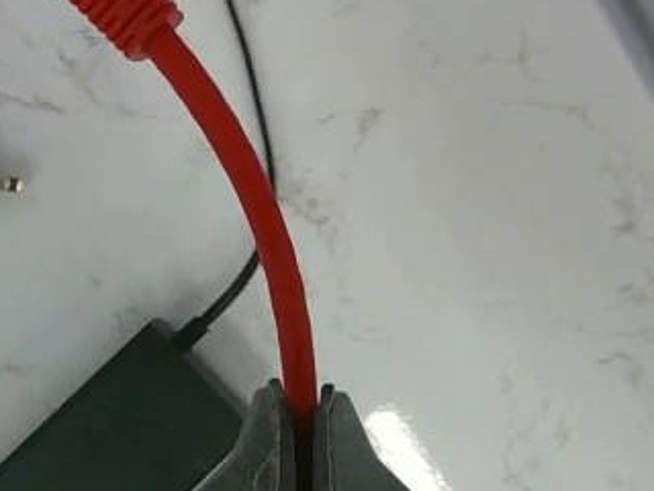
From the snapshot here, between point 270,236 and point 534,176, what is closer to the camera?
point 270,236

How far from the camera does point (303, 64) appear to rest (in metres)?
0.349

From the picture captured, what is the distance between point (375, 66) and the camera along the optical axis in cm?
35.1

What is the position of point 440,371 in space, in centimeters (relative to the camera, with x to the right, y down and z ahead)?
(4.8, 5.4, 34.0)

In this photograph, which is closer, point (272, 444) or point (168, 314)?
point (272, 444)

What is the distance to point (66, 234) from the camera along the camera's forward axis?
0.336m

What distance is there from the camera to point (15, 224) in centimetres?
33.5

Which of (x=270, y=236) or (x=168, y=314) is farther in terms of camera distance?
(x=168, y=314)

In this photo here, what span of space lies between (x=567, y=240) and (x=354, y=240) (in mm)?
92

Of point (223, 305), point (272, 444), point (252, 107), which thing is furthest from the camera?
point (252, 107)

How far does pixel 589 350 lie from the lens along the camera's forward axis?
0.345 meters

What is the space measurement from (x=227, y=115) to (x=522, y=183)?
241 millimetres

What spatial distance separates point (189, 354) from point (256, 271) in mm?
47

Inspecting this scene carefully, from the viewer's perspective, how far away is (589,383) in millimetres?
343

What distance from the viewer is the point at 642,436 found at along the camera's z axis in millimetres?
343

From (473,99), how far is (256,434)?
0.856ft

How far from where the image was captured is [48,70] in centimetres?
34.2

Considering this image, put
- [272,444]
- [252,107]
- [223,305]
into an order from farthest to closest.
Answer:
[252,107]
[223,305]
[272,444]

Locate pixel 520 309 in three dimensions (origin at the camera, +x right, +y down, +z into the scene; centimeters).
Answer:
(8.3, 2.8, 34.4)

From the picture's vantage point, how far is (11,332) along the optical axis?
331mm

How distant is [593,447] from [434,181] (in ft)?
0.439

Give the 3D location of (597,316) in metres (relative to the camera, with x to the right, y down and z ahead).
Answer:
(0.117, 0.031, 0.346)

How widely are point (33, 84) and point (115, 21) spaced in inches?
9.11
